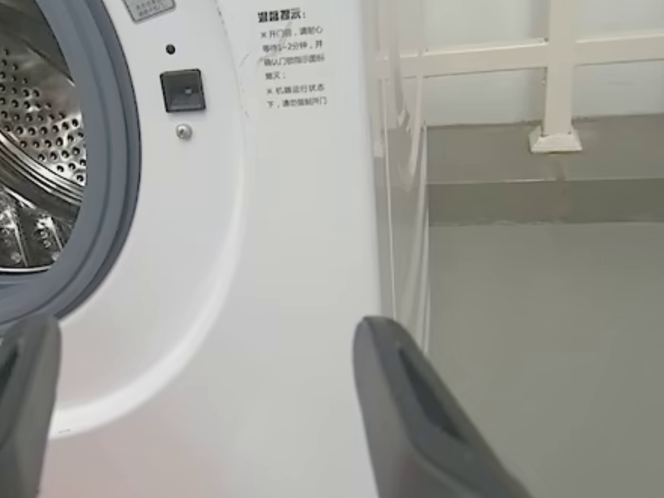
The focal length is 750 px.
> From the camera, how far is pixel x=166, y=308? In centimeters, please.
42.0 centimeters
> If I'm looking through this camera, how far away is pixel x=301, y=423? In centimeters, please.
42.4 centimeters
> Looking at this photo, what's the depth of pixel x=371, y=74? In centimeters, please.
33.1 centimeters
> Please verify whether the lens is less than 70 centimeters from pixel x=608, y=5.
no
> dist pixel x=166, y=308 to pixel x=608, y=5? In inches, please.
34.1 inches
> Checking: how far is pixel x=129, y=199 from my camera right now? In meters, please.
0.394 meters
